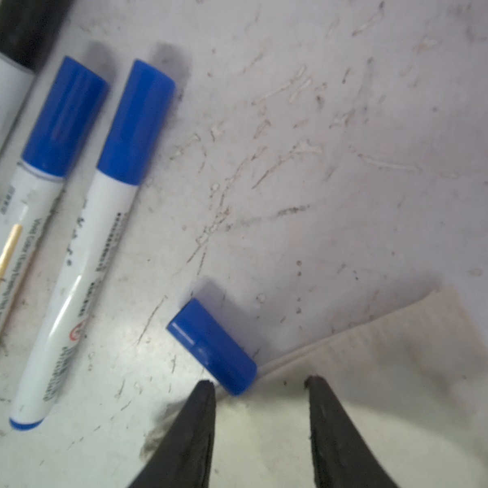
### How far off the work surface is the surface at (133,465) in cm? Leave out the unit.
0.0

